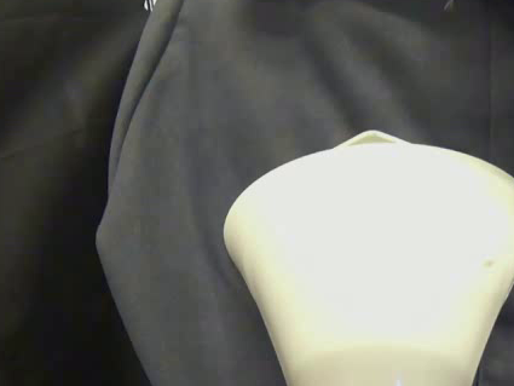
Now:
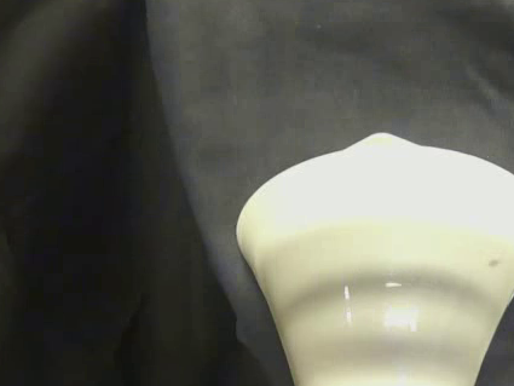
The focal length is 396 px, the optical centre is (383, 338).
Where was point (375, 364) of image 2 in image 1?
moved
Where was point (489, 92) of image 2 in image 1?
out of view
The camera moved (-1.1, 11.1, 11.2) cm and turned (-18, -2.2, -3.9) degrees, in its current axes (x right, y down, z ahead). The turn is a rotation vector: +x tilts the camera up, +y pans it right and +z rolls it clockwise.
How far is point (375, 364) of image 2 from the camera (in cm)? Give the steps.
Match in image 1: it moved, so can't triangulate
Depth ~ 11.2 cm
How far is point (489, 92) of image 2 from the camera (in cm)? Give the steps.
Match in image 1: out of view, so can't triangulate
Depth ~ 11.2 cm
